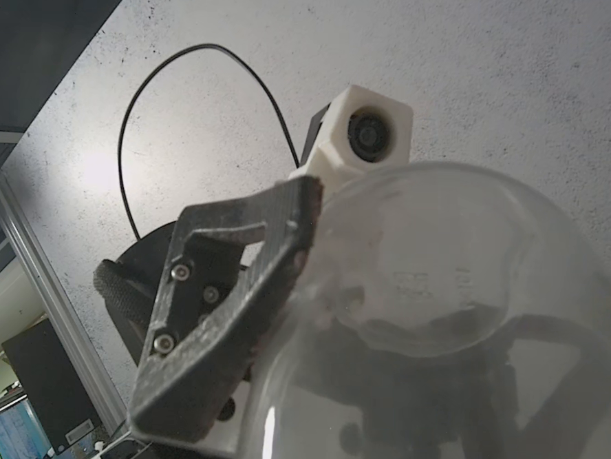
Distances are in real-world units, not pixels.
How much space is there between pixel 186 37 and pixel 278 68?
0.143 meters

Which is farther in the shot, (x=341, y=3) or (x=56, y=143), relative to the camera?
(x=56, y=143)

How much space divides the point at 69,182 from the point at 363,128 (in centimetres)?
65.6

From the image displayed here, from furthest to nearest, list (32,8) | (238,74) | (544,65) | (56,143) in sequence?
(32,8) > (56,143) > (238,74) > (544,65)

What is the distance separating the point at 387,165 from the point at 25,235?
76.0 centimetres

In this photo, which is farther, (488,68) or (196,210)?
(488,68)

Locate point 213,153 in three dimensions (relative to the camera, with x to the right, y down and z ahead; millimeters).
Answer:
(-129, -97, 622)

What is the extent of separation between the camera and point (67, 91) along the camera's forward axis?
677mm

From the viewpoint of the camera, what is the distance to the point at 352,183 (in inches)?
6.55

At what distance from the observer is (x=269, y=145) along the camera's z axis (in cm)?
59.9

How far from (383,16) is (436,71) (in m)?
0.086

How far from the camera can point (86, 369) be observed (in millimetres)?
731

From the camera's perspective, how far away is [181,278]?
131mm

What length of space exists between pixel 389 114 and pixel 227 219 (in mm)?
86

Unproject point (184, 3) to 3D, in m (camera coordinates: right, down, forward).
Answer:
(-0.168, -0.288, 0.605)

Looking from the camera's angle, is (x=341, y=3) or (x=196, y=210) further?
(x=341, y=3)

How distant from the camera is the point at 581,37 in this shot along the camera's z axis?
1.633 feet

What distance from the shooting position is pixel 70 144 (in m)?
0.687

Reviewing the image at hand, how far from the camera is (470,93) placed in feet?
1.746

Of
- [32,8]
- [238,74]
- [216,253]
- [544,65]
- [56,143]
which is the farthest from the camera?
[32,8]

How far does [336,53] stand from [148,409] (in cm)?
51.3

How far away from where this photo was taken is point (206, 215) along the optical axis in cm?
13.3

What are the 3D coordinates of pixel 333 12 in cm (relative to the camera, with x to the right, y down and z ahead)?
(3.1, -24.5, 55.7)
